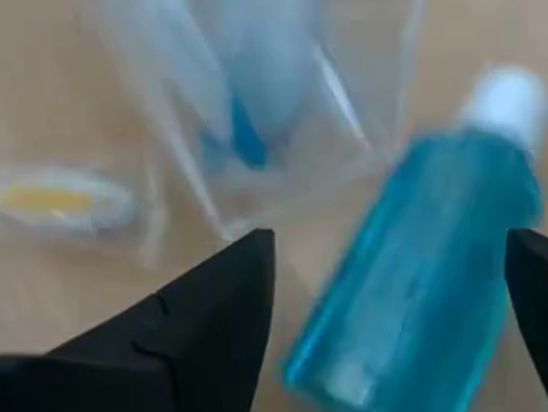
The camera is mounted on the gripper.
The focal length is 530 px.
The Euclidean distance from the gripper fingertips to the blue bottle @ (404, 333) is seventeen millimetres.
